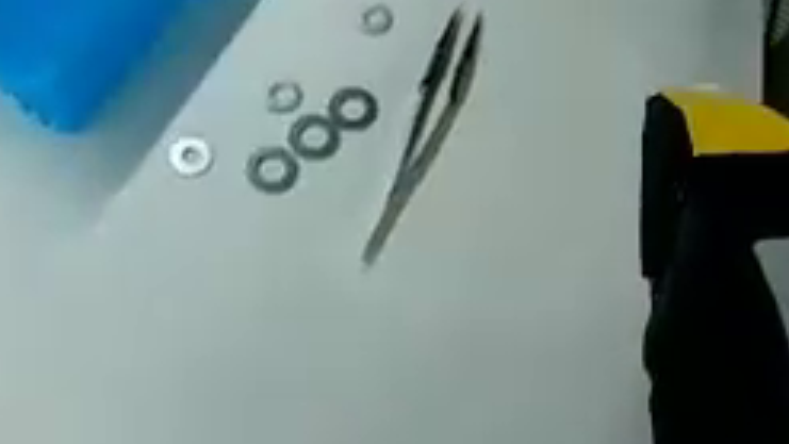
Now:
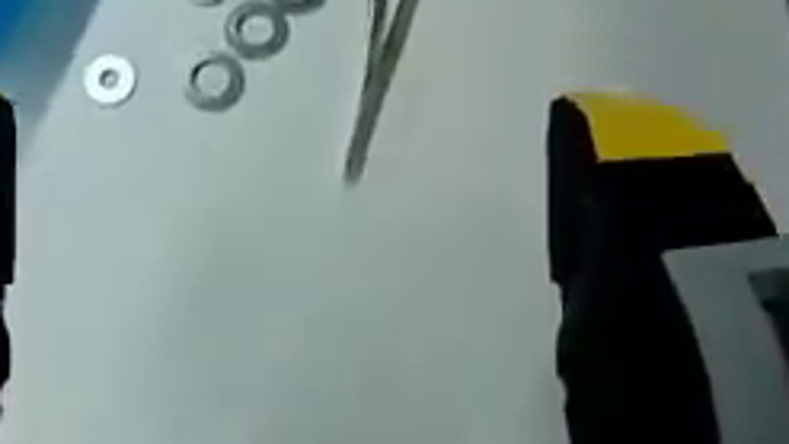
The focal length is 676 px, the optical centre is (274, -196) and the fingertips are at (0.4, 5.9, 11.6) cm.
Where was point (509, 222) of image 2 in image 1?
[486, 318]
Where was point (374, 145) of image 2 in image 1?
[390, 241]
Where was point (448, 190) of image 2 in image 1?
[442, 285]
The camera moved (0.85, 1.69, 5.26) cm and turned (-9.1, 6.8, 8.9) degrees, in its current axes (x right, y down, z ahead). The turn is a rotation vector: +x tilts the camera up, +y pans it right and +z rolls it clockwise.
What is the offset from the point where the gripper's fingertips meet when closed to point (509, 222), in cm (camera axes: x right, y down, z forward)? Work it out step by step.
In image 1: (486, 318)
Lens distortion: too large to triangulate
Depth by eye ≈ 15.2 cm
Right of the camera ≈ 6.5 cm
Down from the camera ≈ 11.5 cm
Offset = (right, down, depth) - fingertips = (6.5, 11.5, 15.2) - (0.4, 5.9, 11.6) = (6.1, 5.6, 3.6) cm
If I closed now, would that point be between the fingertips? no
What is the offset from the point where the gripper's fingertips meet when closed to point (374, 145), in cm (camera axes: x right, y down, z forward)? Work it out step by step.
In image 1: (390, 241)
Lens distortion: too large to triangulate
Depth by eye ≈ 17.2 cm
Right of the camera ≈ 2.8 cm
Down from the camera ≈ 9.6 cm
Offset = (right, down, depth) - fingertips = (2.8, 9.6, 17.2) - (0.4, 5.9, 11.6) = (2.4, 3.7, 5.6) cm
If I closed now, would that point be between the fingertips? no
